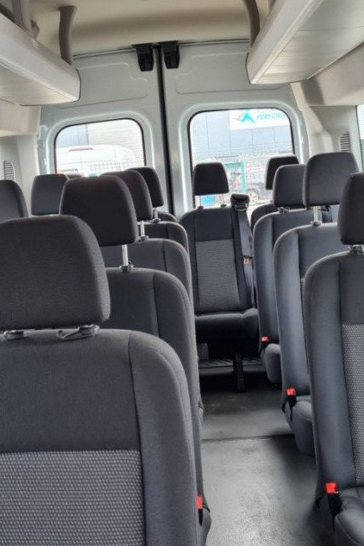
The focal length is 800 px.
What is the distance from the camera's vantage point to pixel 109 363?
1854 mm

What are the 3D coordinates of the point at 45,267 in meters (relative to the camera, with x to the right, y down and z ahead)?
(-0.35, -0.01, 2.00)

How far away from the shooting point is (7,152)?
8764 millimetres

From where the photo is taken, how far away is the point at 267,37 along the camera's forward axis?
5.24 meters

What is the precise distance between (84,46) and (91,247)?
7.52 m

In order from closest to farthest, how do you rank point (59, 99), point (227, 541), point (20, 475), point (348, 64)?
point (20, 475) < point (227, 541) < point (348, 64) < point (59, 99)

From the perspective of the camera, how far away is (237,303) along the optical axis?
278 inches

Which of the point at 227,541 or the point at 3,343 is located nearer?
the point at 3,343

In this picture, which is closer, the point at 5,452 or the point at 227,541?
the point at 5,452

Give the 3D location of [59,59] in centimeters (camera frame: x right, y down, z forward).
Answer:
(-98, -170, 633)

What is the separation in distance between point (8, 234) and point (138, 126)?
26.1ft

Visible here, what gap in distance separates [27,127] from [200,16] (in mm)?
2142

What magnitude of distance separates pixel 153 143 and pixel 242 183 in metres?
1.20

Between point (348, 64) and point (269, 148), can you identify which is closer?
point (348, 64)

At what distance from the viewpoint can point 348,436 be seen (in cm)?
311

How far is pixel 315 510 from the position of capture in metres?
4.08

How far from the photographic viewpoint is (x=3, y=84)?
5725mm

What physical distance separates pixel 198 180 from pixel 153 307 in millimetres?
4072

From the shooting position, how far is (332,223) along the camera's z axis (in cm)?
496

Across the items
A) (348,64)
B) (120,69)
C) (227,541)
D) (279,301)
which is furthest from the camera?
(120,69)

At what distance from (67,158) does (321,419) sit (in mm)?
7420

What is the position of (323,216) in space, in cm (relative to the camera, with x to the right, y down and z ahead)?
(107, -43, 607)

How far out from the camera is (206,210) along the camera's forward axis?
712 centimetres
